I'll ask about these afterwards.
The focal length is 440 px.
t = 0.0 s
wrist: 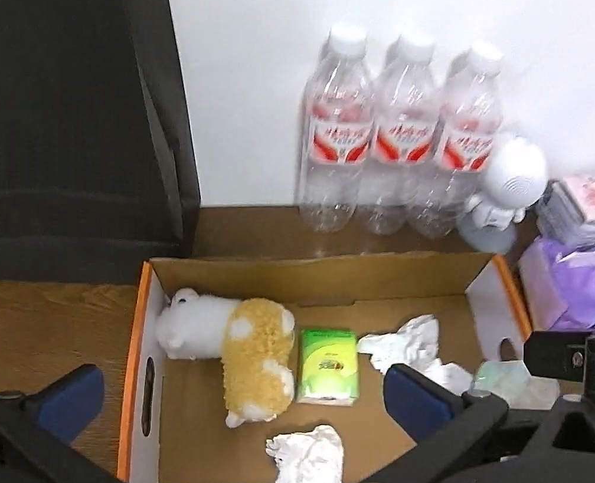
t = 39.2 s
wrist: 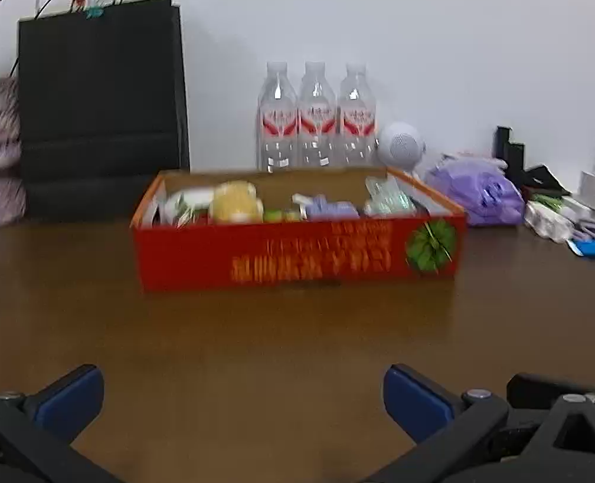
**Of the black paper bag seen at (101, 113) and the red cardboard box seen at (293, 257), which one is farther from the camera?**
The black paper bag.

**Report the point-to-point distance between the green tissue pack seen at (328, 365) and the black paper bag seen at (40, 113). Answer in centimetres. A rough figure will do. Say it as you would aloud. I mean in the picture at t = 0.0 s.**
Thirty-one centimetres.

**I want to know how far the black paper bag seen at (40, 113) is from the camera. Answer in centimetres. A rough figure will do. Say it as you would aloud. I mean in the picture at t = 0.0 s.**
Twenty-eight centimetres.

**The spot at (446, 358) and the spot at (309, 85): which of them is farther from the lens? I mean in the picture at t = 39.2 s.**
The spot at (309, 85).

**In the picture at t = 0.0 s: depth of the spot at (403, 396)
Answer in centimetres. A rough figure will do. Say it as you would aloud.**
Thirteen centimetres.

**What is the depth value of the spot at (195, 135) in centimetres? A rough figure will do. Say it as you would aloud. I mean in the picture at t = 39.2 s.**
Seventy centimetres.

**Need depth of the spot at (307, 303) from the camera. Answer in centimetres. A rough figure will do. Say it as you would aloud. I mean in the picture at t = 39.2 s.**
Thirty-nine centimetres.

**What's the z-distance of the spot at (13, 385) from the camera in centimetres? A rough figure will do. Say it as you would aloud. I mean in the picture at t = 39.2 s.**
Twenty-five centimetres.

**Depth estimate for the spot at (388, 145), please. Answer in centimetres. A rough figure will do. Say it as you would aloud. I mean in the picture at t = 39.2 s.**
Sixty-eight centimetres.

